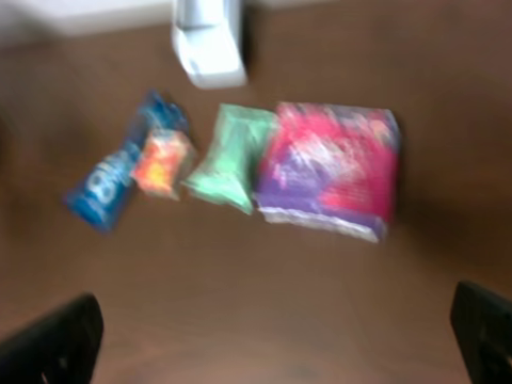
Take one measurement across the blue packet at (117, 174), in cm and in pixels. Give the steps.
Real span ≈ 19.6 cm
Endpoints: (83, 219), (172, 104)
Span in the image = √((172 − 83)² + (219 − 104)²) = 145 px
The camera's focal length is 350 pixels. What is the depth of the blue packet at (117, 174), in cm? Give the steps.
Distance = focal length × real span / span in the image = 350 × 19.6 / 145 = 47.3 cm
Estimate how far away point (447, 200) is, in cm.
36.4
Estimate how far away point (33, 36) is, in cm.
67.5
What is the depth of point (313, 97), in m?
0.457
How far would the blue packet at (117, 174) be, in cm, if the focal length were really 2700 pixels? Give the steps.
Distance = focal length × real span / span in the image = 2700 × 19.6 / 145 = 365.0 cm
